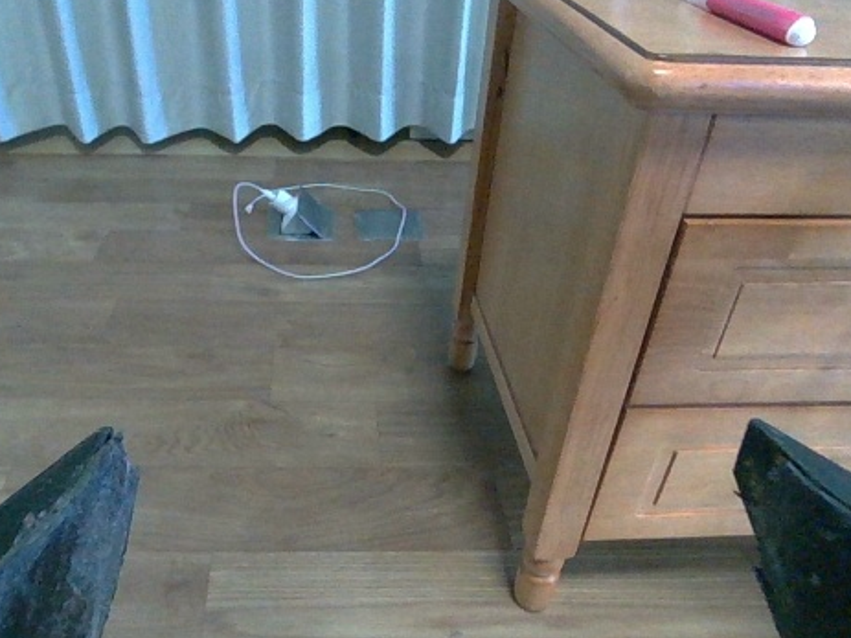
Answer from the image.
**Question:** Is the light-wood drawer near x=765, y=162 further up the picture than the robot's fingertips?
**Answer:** Yep.

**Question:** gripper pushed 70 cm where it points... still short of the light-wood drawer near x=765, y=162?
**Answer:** Nope.

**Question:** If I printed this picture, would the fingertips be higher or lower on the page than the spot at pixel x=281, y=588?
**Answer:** Higher.

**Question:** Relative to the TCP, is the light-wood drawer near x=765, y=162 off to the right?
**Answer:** Yep.

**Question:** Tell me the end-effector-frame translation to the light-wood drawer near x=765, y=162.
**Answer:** Right by 22.4 cm, down by 6.4 cm and forward by 32.0 cm.

